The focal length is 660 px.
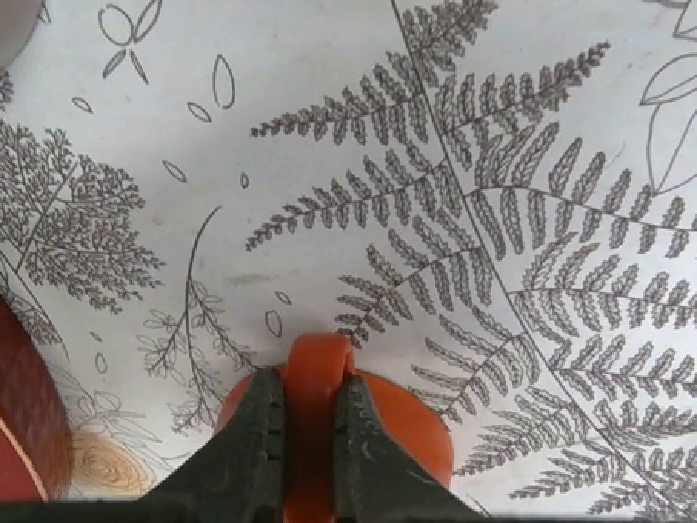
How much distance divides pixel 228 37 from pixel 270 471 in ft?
0.236

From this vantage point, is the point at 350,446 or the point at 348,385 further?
the point at 348,385

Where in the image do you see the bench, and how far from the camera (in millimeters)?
(590,109), 109 millimeters

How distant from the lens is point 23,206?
0.489 ft

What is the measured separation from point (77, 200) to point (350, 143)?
6.5cm

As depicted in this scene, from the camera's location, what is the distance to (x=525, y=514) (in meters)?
0.184

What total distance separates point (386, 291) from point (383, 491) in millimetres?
68

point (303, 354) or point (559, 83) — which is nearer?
point (559, 83)

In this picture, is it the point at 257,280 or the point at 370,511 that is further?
the point at 257,280

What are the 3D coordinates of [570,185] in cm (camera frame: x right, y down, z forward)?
(3.9, -1.3, 11.8)

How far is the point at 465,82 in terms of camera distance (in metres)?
0.111

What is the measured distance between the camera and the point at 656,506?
0.172 m

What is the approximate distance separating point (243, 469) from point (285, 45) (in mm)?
69

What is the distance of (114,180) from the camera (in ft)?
0.455

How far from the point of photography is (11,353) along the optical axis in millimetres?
170

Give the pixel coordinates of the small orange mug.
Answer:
[413, 440]

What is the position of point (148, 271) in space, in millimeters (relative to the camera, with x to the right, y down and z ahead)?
(-47, 2, 154)

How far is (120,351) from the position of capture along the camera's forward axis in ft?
0.580

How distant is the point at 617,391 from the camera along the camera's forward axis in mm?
148
